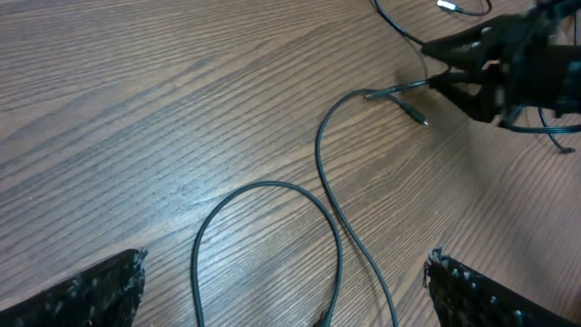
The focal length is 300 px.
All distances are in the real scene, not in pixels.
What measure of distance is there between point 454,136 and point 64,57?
1.414ft

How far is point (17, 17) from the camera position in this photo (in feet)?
0.780

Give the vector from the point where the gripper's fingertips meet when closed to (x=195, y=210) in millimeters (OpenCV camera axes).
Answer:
(-78, 4, 146)

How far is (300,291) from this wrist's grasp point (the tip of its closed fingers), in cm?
17.3

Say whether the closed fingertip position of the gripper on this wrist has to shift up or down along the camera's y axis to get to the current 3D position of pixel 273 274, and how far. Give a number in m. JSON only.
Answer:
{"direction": "down", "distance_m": 0.059}

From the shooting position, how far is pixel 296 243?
0.863ft

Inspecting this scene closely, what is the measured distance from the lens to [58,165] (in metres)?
0.216

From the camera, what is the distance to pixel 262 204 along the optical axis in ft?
0.863

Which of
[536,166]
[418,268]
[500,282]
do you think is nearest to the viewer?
[418,268]

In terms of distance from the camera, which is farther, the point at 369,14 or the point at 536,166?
the point at 536,166

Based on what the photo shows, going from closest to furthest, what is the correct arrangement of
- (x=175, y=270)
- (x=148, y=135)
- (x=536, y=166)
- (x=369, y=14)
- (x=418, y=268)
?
(x=175, y=270)
(x=148, y=135)
(x=418, y=268)
(x=369, y=14)
(x=536, y=166)

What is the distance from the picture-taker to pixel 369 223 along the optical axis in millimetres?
297

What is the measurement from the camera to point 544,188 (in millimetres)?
424

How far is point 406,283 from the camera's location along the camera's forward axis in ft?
0.957

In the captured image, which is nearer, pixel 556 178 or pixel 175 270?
pixel 175 270

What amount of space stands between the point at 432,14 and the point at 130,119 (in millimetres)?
458

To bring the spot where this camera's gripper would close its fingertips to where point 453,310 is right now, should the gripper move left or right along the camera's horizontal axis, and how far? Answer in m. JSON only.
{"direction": "right", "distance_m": 0.048}

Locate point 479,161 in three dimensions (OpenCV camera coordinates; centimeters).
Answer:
(25.1, -0.4, 39.1)

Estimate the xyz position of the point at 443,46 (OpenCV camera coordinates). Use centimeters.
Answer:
(16.7, -12.9, 32.1)

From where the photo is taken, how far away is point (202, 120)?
26.7 centimetres

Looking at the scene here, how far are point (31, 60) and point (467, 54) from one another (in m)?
0.385

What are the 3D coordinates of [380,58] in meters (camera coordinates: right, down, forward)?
(0.116, -0.137, 0.381)

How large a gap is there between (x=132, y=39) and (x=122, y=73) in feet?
0.122

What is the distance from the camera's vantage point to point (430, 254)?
1.027 ft

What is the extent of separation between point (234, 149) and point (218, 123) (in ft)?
0.093

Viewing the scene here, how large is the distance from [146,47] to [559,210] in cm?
57.0
